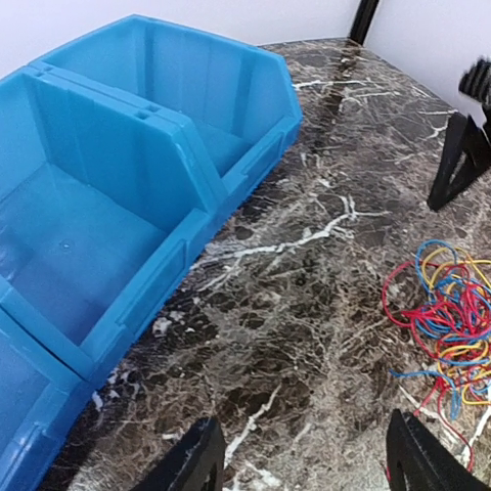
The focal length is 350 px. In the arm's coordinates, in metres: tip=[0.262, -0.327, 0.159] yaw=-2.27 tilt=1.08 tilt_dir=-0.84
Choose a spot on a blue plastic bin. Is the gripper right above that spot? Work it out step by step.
Blue plastic bin: at (28, 423)
Going straight down, the gripper lands at: (253, 456)
Gap right in the image ≈ -0.132 m
Gap up in the image ≈ -0.006 m (as if seen from straight overhead; perspective puts the point's pixel above the landing spot)
Image right, in the arm's axes = (cos(yaw), sin(yaw)) = (cos(-2.27), sin(-2.27)) = (-0.644, -0.765)
Image up, in the arm's axes = (-sin(yaw), cos(yaw)) = (0.765, -0.644)
Move = gap right * image right + gap up * image up = -0.132 * (-0.644, -0.765) + (-0.006) * (0.765, -0.644) = (0.080, 0.105) m
New position = tip + move = (0.262, -0.327) + (0.080, 0.105) = (0.342, -0.222) m
Length of the move = sqrt(0.080^2 + 0.105^2) = 0.132 m
Lined up (within 0.02 m)? 0.132 >= 0.02, so no
